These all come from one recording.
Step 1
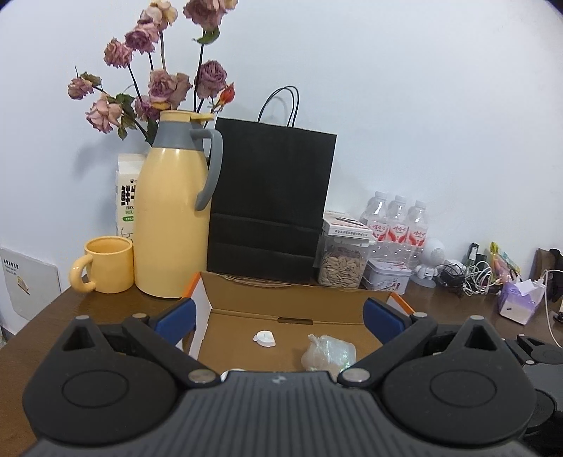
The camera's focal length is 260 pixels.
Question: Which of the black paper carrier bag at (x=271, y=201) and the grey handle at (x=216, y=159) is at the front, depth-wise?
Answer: the grey handle

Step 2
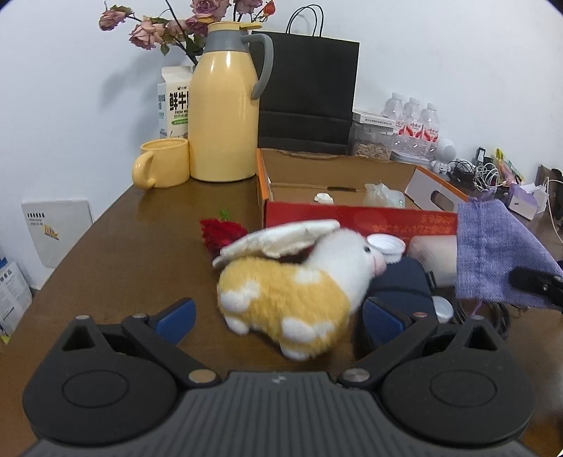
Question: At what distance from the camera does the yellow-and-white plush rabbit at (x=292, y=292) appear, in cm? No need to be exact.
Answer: 17 cm

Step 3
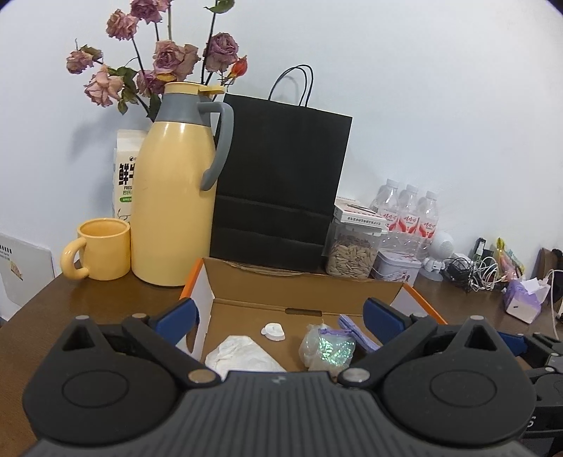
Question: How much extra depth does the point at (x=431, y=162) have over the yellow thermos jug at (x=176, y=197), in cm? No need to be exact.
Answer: 25 cm

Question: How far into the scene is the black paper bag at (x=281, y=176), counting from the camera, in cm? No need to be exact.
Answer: 49 cm

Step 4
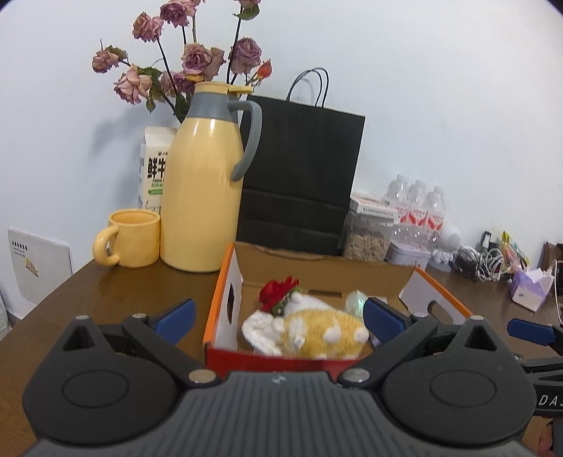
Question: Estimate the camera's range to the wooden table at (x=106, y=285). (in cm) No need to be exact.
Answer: 32 cm

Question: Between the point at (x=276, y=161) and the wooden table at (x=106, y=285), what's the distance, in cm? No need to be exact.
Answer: 39 cm

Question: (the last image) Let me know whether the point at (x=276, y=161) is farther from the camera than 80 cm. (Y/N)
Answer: N

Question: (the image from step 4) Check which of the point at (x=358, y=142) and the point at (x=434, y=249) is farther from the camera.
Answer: the point at (x=434, y=249)

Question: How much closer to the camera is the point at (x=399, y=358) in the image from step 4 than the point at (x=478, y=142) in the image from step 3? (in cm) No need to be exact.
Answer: 51 cm

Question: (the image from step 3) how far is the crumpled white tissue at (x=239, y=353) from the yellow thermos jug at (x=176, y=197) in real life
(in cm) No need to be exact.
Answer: 22 cm

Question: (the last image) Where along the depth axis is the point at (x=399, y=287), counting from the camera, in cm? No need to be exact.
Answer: 43 cm

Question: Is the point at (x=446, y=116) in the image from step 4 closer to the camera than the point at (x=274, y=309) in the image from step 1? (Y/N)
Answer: N

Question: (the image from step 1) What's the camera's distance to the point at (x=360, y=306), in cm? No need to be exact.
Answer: 42 cm

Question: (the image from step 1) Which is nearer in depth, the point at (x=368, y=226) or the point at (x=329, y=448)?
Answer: the point at (x=329, y=448)

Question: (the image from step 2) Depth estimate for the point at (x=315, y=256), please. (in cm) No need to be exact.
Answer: 20 cm

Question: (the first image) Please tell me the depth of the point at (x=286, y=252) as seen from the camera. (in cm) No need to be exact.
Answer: 55 cm

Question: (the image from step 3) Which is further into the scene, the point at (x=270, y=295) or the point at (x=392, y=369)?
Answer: the point at (x=270, y=295)

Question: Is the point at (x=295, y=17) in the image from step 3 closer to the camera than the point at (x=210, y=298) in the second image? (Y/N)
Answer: N

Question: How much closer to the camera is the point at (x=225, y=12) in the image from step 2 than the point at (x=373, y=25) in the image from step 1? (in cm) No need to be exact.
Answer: 14 cm

